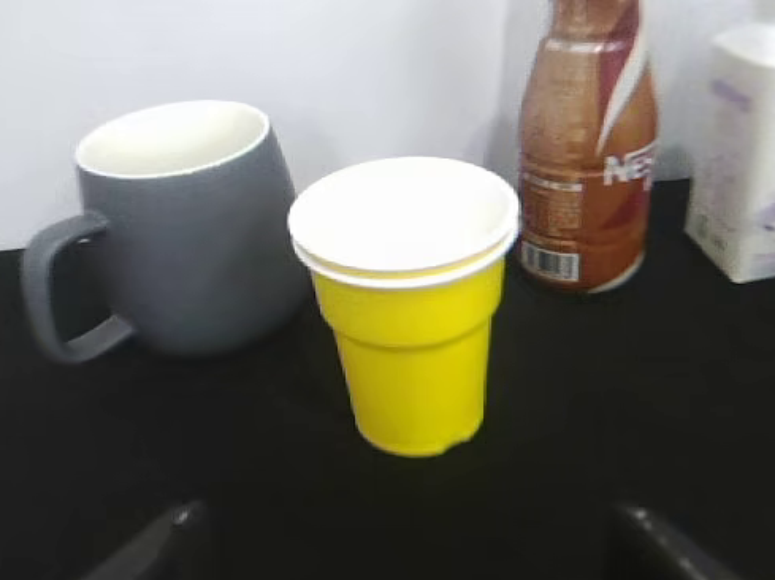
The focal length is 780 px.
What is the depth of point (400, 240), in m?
0.247
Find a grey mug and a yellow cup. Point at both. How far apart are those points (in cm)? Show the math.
Grey mug: at (181, 222), depth ≈ 28.5 cm
Yellow cup: at (416, 317), depth ≈ 22.7 cm
Offset across the image ≈ 9.1 cm
Depth offset = 28.5 − 22.7 = 5.8 cm
Distance = √(offset across the image² + depth offset²) = √(9.1² + 5.8²) = 10.8 cm
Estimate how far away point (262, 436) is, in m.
0.279
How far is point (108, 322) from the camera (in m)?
0.312
